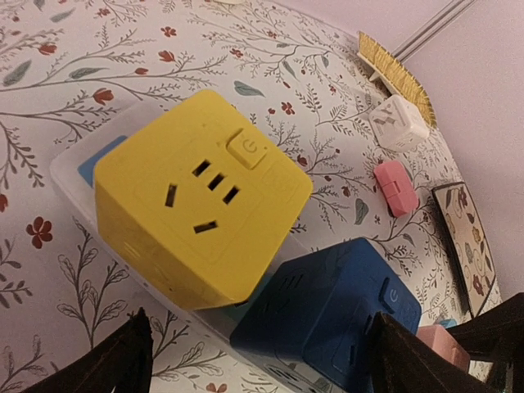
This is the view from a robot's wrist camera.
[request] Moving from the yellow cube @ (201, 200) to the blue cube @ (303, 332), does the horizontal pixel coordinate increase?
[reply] Yes.
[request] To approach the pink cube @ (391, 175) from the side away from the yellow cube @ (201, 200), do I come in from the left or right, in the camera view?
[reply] Right.
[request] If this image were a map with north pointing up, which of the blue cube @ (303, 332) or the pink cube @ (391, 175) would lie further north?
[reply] The pink cube.
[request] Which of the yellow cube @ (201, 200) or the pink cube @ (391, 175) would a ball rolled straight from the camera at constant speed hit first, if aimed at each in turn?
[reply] The yellow cube.
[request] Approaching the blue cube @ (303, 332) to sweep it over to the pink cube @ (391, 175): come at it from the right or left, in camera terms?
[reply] Left.
